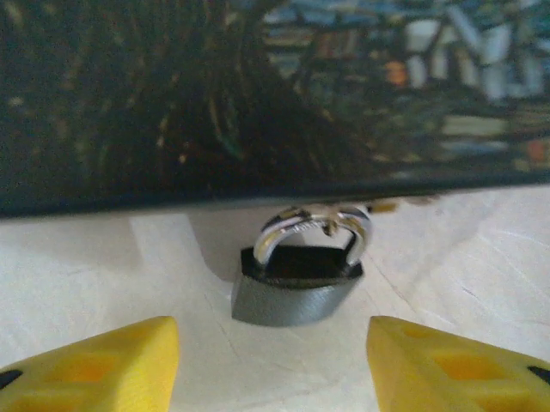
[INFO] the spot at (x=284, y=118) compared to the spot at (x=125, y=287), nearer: spot at (x=284, y=118)
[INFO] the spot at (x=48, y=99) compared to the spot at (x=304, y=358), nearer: spot at (x=48, y=99)
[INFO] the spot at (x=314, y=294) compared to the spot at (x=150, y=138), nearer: spot at (x=150, y=138)
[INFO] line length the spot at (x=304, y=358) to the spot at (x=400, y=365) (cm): 4
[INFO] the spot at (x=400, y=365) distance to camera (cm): 7
